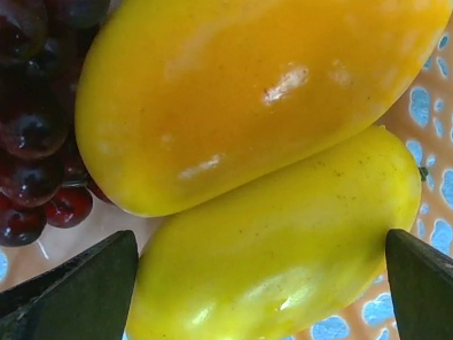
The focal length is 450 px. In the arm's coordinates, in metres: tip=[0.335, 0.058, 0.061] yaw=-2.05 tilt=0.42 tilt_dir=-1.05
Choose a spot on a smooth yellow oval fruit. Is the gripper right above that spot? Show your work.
Smooth yellow oval fruit: at (275, 38)
Spot straight below the gripper: (259, 236)
Gap right in the picture ≈ 0.003 m
Gap up in the picture ≈ 0.067 m
Picture right, in the arm's axes = (cos(yaw), sin(yaw)) = (cos(-2.05), sin(-2.05)) = (-0.461, -0.887)
Picture up, in the arm's axes = (-sin(yaw), cos(yaw)) = (0.887, -0.461)
Move = gap right * picture right + gap up * picture up = 0.003 * (-0.461, -0.887) + 0.067 * (0.887, -0.461) = (0.058, -0.034) m
Goal = tip + move = (0.335, 0.058) + (0.058, -0.034) = (0.393, 0.024) m
Distance to move = sqrt(0.058^2 + (-0.034)^2) = 0.067 m
Lined up (within 0.02 m)? 0.067 >= 0.02, so no
